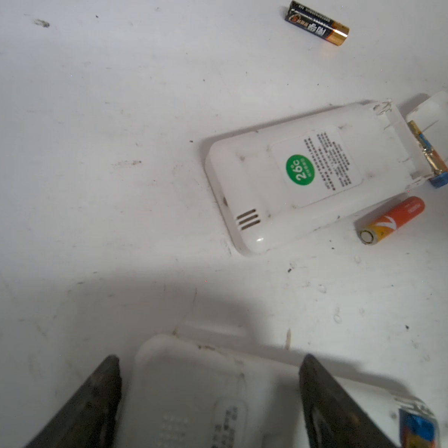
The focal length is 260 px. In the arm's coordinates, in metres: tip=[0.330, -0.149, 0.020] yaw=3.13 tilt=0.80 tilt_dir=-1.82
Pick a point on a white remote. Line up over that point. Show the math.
White remote: at (306, 176)
Where the gripper would land: (206, 368)
Offset right in the picture ≈ 0.048 m
Offset up in the picture ≈ 0.076 m
Picture right, in the arm's axes = (cos(yaw), sin(yaw)) = (cos(3.13), sin(3.13)) = (-1.000, 0.012)
Picture up, in the arm's axes = (-sin(yaw), cos(yaw)) = (-0.012, -1.000)
Move = offset right × picture right + offset up × picture up = 0.048 × (-1.000, 0.012) + 0.076 × (-0.012, -1.000) = (-0.049, -0.075) m
New position = tip + move = (0.330, -0.149) + (-0.049, -0.075) = (0.281, -0.224) m
Distance to move = √((-0.049)² + (-0.075)²) = 0.090 m
Lined up before the move (within 0.02 m)? 0.090 ≥ 0.02, so no
